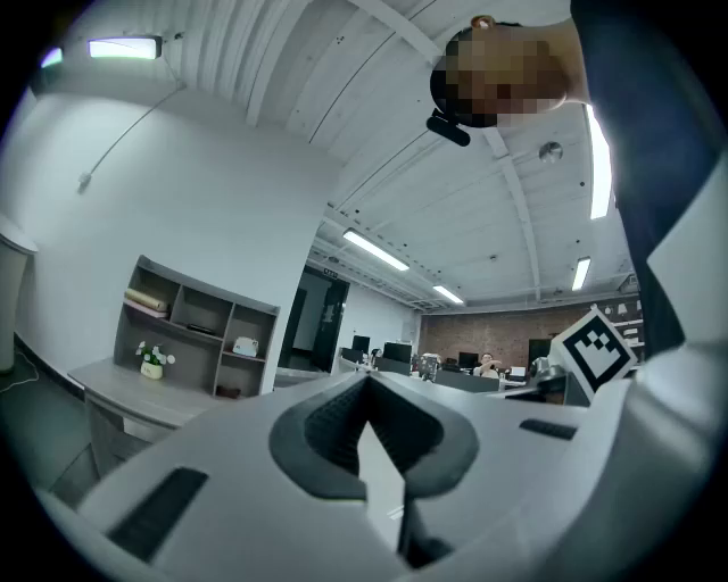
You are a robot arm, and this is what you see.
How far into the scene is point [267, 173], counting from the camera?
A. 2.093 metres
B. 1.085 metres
B
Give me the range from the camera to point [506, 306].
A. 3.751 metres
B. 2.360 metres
A
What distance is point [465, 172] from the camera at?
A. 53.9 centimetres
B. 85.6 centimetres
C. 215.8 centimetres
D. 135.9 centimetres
D
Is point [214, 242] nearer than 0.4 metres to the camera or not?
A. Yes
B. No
B
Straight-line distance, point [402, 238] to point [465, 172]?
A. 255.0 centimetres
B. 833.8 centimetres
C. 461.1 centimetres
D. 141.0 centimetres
D
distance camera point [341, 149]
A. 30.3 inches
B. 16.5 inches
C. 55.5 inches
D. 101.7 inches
C
